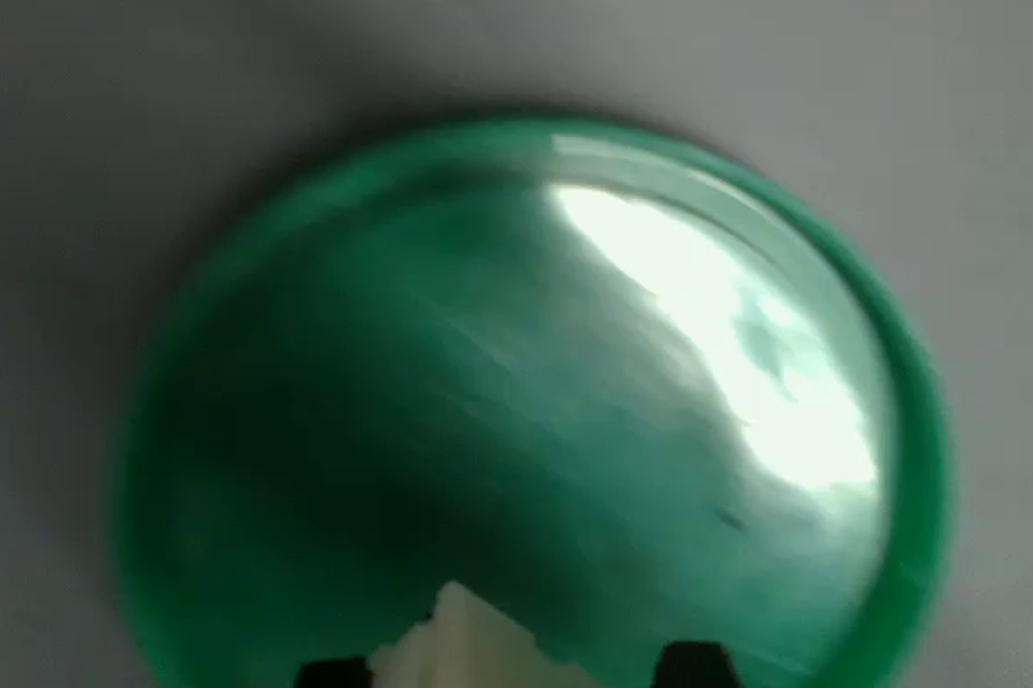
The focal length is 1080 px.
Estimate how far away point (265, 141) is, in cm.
11.3
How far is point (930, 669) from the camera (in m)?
0.140
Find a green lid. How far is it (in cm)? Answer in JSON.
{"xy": [537, 429], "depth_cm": 12.2}
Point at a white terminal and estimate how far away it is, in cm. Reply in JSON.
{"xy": [457, 676], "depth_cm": 9.4}
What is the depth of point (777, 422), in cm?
12.3
